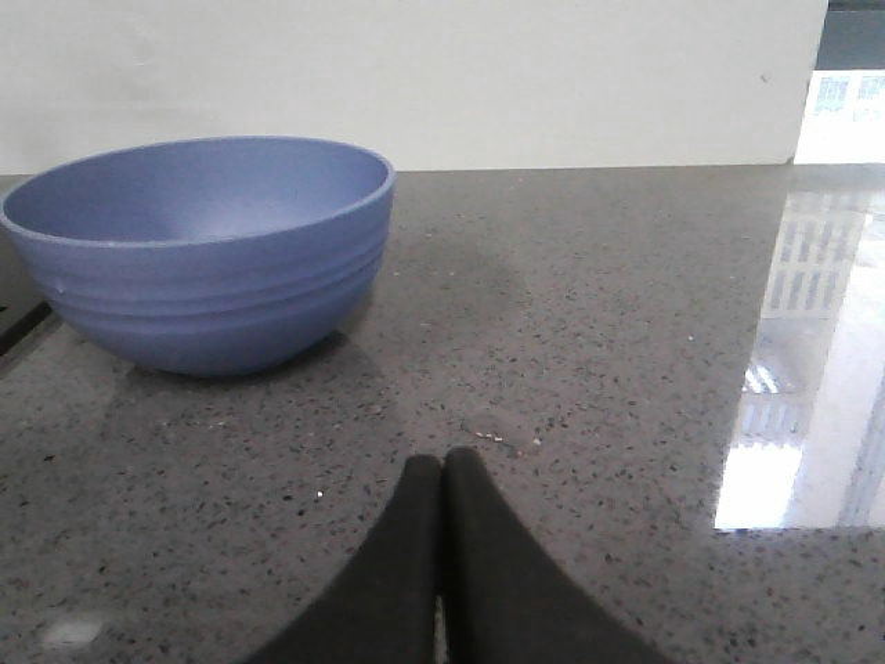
Prompt: Guess how far the bowl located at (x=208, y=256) is from the lens.
[A] 1.375 meters
[B] 0.735 meters
[C] 0.210 meters
[D] 0.393 meters
Response: C

Prompt: How do I reposition the tool tip sideways and up or down so it's aimed at the bowl?
[A] 0.073 meters right, 0.015 meters up
[B] 0.073 meters left, 0.015 meters up
Response: B

